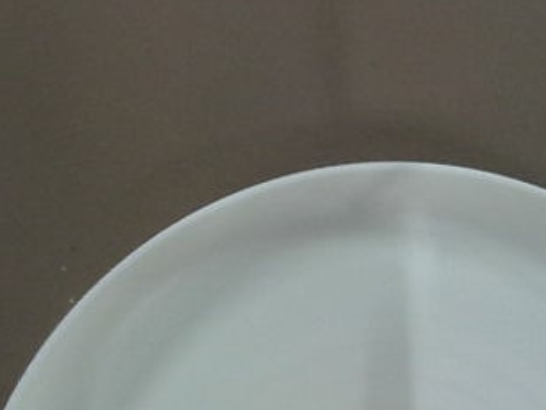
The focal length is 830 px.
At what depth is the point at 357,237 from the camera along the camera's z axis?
0.660ft

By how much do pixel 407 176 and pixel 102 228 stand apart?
0.079 metres

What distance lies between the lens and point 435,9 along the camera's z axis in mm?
215

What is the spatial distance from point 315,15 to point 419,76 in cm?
3.2

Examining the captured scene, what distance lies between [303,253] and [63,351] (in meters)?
0.060

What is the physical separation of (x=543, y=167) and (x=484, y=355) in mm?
51

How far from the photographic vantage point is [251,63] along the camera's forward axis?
216mm

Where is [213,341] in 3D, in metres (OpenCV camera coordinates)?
(-0.014, 0.033, 0.206)

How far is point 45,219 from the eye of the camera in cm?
21.7

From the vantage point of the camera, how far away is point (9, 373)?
0.711 feet

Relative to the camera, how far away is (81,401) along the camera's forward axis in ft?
0.660

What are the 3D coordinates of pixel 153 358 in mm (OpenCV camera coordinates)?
(-29, 37, 204)

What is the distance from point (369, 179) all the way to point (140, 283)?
59 millimetres

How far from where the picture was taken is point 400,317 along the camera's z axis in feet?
0.666

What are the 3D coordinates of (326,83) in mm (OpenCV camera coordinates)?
(14, -32, 215)

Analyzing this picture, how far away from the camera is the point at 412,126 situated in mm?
214

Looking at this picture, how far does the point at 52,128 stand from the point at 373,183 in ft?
0.278

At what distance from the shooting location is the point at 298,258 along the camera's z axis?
7.97 inches
